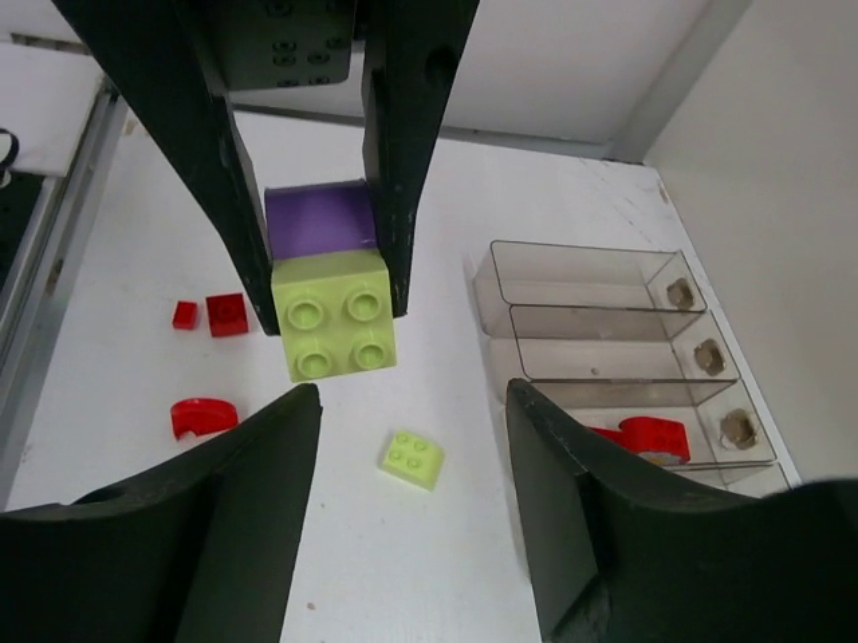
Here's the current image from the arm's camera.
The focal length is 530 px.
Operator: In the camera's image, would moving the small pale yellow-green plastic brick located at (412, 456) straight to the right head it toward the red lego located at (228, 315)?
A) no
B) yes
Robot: A) no
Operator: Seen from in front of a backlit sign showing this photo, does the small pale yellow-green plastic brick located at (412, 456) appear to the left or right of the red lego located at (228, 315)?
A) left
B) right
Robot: B) right
